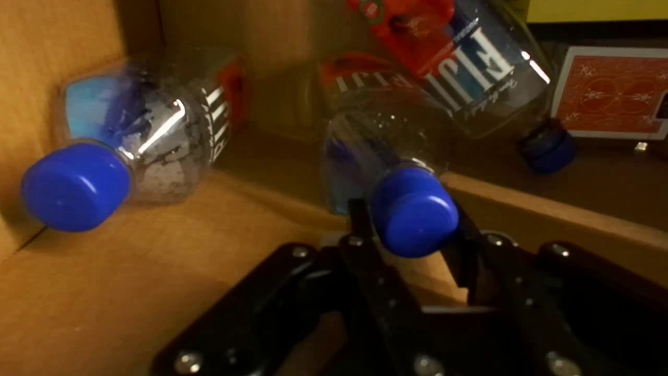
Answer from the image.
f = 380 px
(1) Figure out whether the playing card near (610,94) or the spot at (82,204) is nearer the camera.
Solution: The spot at (82,204) sits closer.
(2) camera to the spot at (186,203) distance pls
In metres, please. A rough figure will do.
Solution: About 0.20 metres from the camera.
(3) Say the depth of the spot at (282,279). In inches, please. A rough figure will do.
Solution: Roughly 4 inches from the viewpoint.
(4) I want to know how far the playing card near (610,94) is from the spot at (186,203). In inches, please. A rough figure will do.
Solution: 12 inches
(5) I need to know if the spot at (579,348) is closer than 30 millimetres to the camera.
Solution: no
